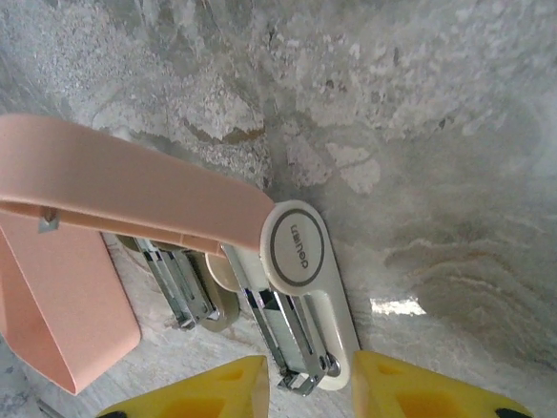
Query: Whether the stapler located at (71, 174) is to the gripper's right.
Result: No.
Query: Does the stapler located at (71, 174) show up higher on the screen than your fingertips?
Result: Yes.
